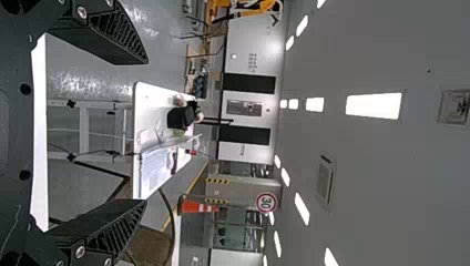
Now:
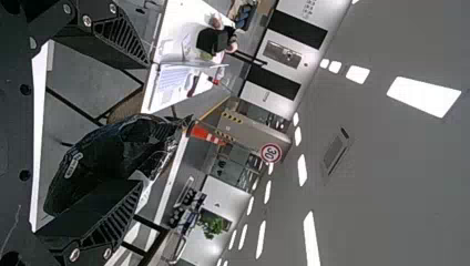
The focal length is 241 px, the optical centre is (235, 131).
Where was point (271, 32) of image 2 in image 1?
[227, 92]
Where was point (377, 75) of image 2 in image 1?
[331, 100]
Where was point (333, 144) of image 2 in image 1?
[320, 173]
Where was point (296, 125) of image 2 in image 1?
[280, 167]
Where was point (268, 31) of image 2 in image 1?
[225, 92]
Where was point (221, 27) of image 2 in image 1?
[184, 104]
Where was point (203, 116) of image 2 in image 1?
[189, 189]
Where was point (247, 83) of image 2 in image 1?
[221, 143]
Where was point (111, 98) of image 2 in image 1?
[94, 200]
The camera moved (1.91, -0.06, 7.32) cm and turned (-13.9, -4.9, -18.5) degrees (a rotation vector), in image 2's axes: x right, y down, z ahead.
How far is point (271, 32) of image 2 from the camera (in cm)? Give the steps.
Same point in image 1: (227, 92)
Lens distortion: small
Without the rotation = (227, 92) rotated by (13.9, 4.9, 18.5) degrees = (271, 32)
Shift in x = 271 - 271 = 0 px, too small to triangulate
Depth ~ 882.4 cm
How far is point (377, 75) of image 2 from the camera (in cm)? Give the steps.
Same point in image 1: (331, 100)
Lens distortion: small
Without the rotation = (331, 100) rotated by (13.9, 4.9, 18.5) degrees = (376, 75)
Shift in x = 376 - 377 = -1 px, too small to triangulate
Depth ~ 379.7 cm
